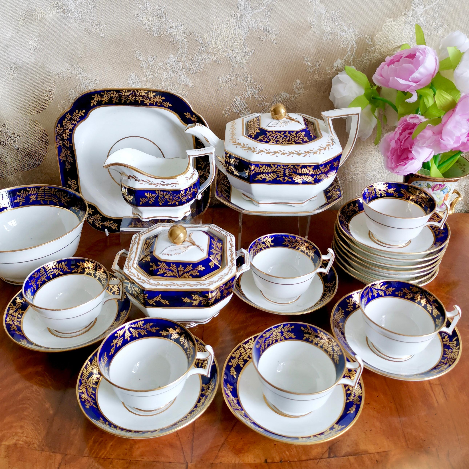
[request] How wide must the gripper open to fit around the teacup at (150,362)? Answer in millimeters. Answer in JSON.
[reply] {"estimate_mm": 102}
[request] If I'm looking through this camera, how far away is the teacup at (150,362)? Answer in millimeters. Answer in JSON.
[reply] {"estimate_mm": 606}
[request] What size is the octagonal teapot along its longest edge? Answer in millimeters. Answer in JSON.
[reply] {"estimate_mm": 202}
